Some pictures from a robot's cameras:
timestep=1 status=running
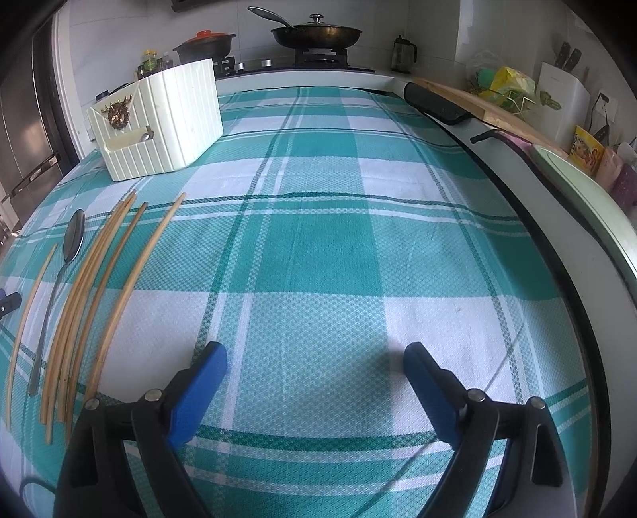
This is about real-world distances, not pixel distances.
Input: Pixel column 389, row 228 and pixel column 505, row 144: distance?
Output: 19.3 cm
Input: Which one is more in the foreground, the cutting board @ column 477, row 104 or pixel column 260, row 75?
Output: The cutting board @ column 477, row 104
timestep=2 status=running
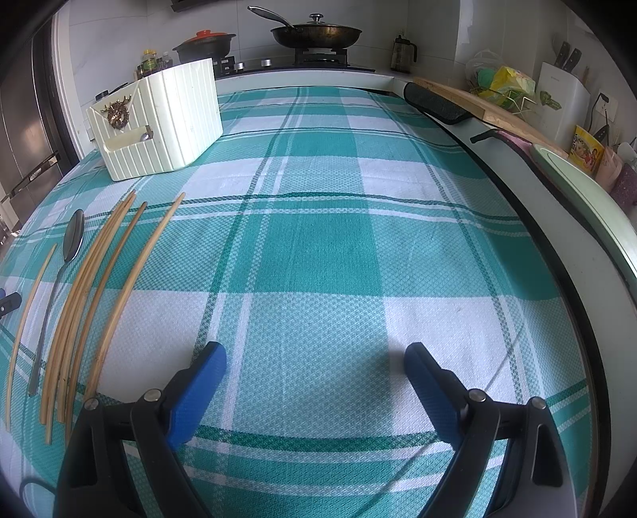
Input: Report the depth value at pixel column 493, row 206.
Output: 19.5 cm
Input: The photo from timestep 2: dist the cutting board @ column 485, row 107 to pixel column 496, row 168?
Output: 12.7 cm
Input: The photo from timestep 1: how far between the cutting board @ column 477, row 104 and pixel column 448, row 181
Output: 18.3 cm
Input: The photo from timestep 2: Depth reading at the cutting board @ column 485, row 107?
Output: 22.7 cm
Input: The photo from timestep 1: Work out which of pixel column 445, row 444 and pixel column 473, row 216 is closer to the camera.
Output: Pixel column 445, row 444
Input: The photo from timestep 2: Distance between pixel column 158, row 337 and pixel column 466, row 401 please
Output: 15.0 cm
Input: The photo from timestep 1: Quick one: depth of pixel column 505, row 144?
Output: 17.8 cm
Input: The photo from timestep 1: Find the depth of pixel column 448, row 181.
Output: 21.7 cm
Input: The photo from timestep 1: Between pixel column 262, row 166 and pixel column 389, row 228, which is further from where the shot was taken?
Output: Pixel column 262, row 166
